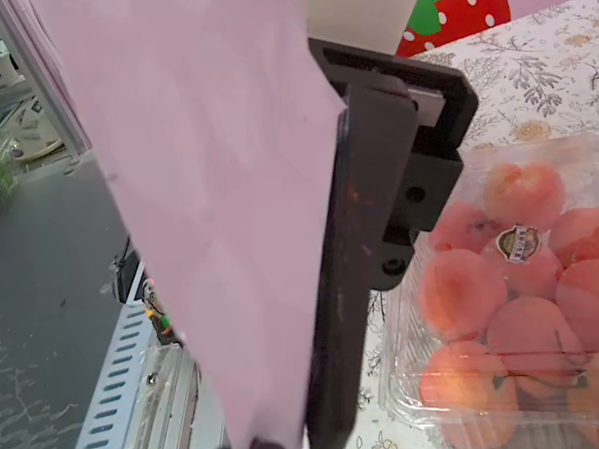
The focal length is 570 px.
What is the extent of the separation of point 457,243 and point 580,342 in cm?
8.0

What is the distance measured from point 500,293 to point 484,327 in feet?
0.064

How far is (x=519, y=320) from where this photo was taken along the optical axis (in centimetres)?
29.5

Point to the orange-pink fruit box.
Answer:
[548,296]

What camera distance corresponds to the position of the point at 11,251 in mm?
632

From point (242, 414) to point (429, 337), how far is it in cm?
22.4

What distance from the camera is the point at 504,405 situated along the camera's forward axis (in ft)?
0.892

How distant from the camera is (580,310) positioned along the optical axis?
291mm

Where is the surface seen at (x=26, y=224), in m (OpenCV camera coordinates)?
(-0.336, -0.002, 0.666)

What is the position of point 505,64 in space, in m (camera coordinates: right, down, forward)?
(0.205, -0.154, 0.583)

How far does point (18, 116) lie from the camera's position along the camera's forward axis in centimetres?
88.1

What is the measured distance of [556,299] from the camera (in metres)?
0.305

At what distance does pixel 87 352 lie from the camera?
0.460 metres

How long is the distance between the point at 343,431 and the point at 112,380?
13.53 inches

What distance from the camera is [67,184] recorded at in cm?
71.4

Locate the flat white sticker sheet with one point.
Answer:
(188, 61)
